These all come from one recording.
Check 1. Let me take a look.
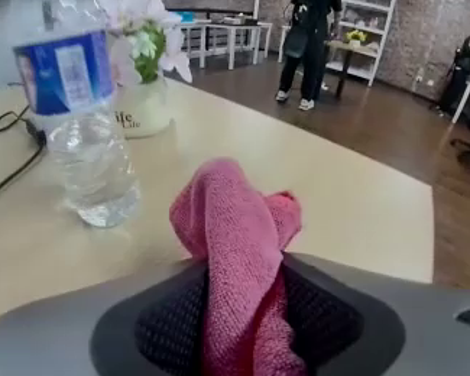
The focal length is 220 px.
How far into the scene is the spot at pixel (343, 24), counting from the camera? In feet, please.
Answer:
Roughly 9.8 ft from the viewpoint.
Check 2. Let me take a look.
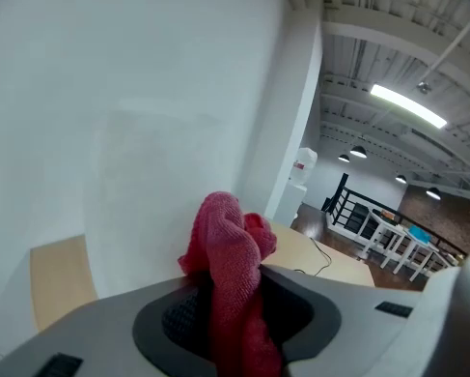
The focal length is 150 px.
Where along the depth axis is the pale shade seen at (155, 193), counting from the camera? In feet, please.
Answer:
About 1.9 ft from the camera.
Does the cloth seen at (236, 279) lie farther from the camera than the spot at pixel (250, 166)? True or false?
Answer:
false
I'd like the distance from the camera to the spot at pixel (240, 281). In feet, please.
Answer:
I'd estimate 0.3 ft.
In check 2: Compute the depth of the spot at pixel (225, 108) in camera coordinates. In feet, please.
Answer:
Roughly 2.4 ft.
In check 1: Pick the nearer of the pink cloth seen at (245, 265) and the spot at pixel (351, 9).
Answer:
The pink cloth seen at (245, 265) sits closer.
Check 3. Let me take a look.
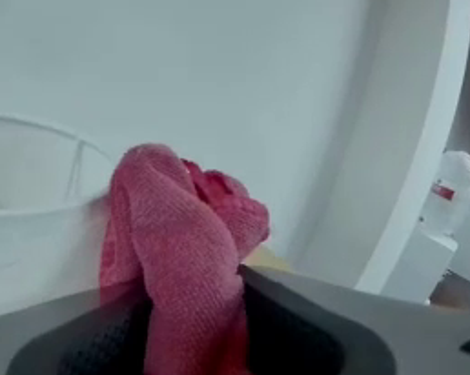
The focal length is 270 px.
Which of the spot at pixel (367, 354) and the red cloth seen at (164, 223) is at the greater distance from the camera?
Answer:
The red cloth seen at (164, 223), by depth.
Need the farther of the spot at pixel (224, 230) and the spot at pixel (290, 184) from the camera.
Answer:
The farther one is the spot at pixel (290, 184).
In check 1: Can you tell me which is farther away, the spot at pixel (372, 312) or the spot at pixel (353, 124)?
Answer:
The spot at pixel (353, 124), it's more distant.
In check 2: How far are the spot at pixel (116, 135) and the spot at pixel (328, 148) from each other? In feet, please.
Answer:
Somewhere around 19.9 ft.
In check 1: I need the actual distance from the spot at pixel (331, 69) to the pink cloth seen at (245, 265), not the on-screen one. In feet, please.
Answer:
Roughly 14.8 ft in a straight line.
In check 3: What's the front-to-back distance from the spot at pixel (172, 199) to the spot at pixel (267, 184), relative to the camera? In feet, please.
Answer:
Just about 2.5 ft.
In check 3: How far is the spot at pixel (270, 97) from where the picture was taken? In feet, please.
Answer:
Depth: 2.4 ft.
